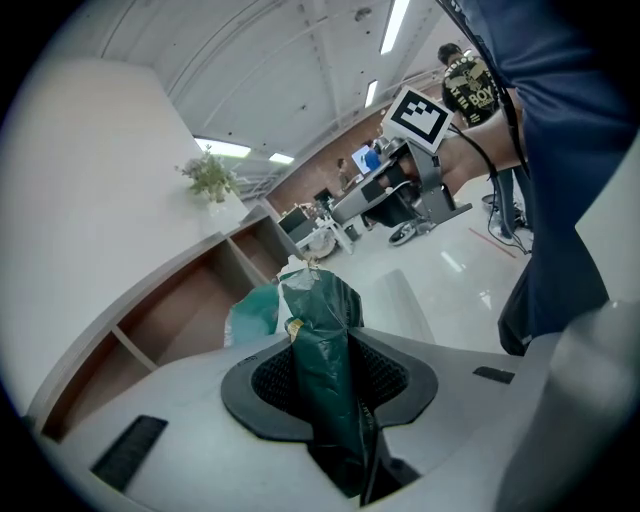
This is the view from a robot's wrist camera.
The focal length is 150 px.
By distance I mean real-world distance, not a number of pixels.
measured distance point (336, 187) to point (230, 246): 5.27 m
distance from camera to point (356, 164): 4.65 m
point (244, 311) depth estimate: 0.10 m
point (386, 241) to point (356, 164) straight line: 3.61 m
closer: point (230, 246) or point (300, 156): point (230, 246)
